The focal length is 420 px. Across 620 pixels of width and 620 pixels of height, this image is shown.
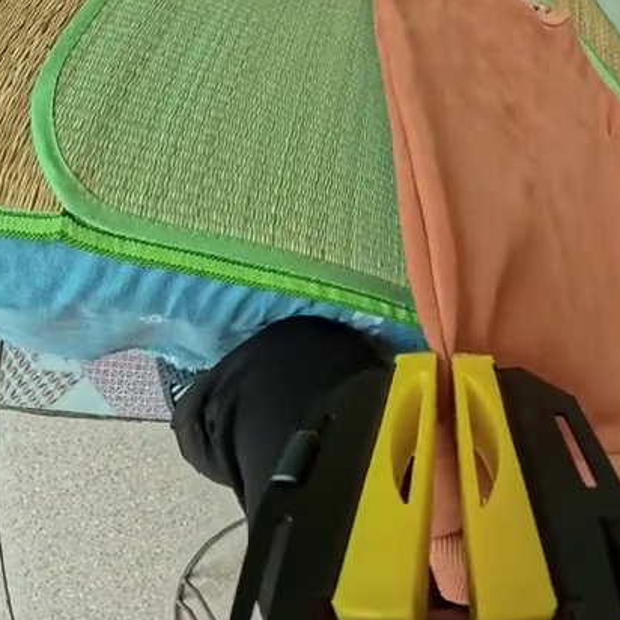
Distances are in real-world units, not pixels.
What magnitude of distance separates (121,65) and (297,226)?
0.18 meters

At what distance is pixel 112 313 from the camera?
12.13 inches

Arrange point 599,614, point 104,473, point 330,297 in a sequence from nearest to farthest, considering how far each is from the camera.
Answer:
point 599,614 → point 330,297 → point 104,473

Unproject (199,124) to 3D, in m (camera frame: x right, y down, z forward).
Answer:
(-0.086, -0.133, 0.299)

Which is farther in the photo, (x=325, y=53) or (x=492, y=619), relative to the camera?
(x=325, y=53)

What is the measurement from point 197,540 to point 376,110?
844 mm

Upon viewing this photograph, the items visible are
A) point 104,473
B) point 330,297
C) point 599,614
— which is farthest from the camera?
point 104,473

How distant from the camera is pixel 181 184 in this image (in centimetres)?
28.6

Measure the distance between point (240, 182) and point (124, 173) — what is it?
8.1cm

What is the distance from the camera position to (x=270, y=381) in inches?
12.34

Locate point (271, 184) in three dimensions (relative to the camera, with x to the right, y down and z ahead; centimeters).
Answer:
(-3.1, -9.2, 31.6)

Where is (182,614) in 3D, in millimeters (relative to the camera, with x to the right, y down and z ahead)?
(-322, 623, 764)

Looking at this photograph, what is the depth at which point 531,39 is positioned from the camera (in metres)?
0.51

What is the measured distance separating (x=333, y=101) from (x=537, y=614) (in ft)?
1.28

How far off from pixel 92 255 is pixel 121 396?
610 mm

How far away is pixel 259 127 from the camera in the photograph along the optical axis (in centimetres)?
32.1

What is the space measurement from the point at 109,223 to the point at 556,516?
0.28m

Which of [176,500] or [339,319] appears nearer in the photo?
[339,319]

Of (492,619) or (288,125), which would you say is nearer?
(492,619)

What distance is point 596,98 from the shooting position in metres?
0.59

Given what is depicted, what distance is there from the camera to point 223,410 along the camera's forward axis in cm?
33.3

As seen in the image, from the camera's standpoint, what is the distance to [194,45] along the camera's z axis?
0.30m

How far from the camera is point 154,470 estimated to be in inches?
31.68
